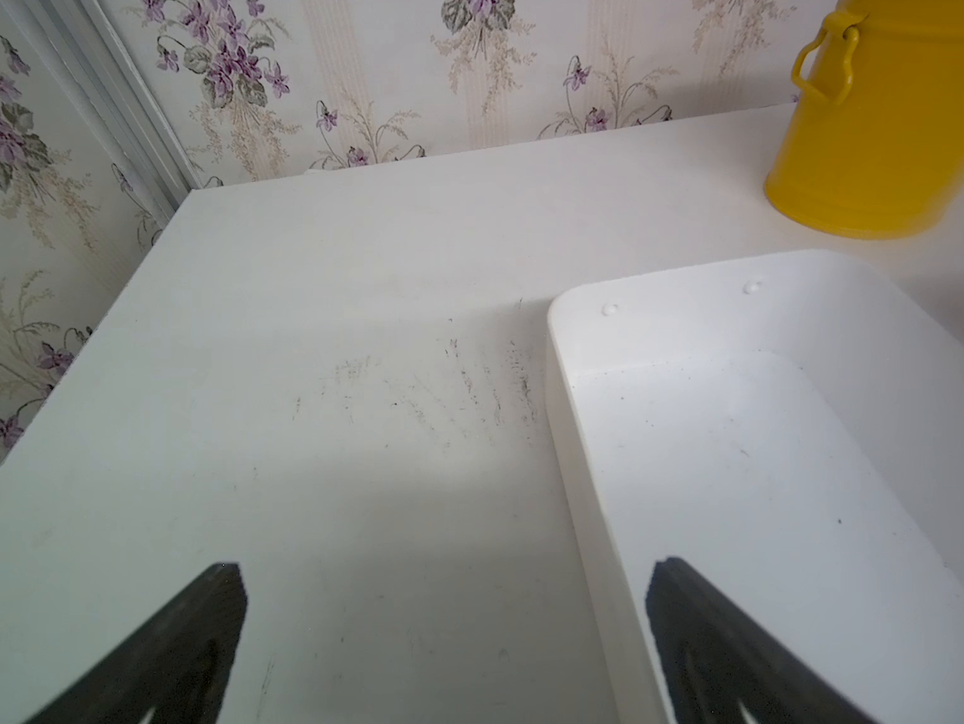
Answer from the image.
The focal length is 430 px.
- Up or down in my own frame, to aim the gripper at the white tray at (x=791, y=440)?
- down
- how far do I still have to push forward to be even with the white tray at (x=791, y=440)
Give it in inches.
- approx. 3.3 inches
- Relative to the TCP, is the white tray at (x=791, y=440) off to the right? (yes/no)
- yes
